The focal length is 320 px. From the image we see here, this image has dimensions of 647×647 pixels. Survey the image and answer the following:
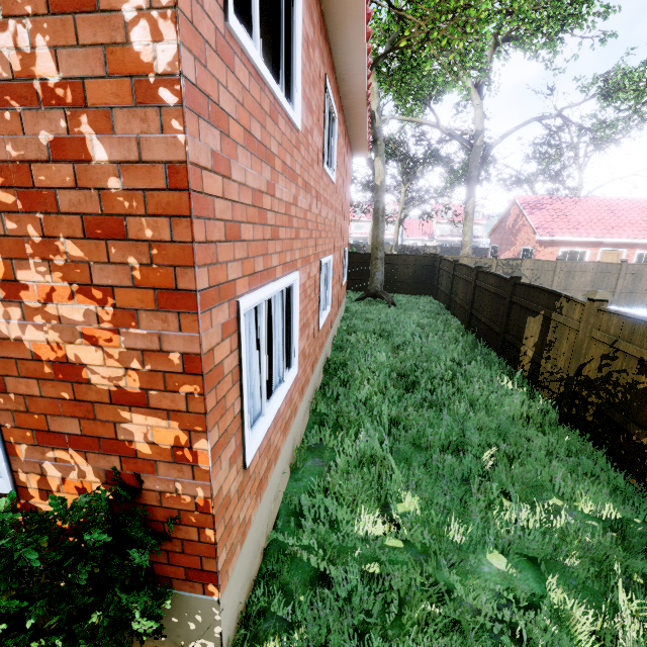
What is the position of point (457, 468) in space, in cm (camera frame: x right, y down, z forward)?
(194, 210, 469)

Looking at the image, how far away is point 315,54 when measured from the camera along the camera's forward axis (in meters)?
4.46

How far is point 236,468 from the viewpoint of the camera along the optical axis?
8.11 ft

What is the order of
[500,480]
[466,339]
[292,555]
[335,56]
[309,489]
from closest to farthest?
[292,555] < [309,489] < [500,480] < [335,56] < [466,339]

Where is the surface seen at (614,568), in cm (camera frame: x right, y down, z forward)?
(297, 251, 331)

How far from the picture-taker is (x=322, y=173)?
578 cm

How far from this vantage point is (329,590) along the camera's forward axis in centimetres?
313

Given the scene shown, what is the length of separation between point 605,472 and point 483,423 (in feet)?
5.44

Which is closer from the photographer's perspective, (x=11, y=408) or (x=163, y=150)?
(x=163, y=150)

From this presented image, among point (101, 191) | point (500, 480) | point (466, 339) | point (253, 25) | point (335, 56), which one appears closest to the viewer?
point (101, 191)

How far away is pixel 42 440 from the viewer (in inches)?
85.8

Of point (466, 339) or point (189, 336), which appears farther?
point (466, 339)

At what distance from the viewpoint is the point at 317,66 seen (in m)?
4.67

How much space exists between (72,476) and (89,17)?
8.68 feet

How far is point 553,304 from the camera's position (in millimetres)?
6645

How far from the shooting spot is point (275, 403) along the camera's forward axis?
11.4 ft

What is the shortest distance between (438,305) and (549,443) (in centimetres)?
1074

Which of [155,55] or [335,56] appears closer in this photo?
[155,55]

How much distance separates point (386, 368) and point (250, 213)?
587 centimetres

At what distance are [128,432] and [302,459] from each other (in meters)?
3.22

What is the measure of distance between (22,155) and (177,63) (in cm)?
98

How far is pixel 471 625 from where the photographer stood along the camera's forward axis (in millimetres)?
2717

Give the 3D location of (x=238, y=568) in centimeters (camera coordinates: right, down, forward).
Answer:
(-71, 204, 270)
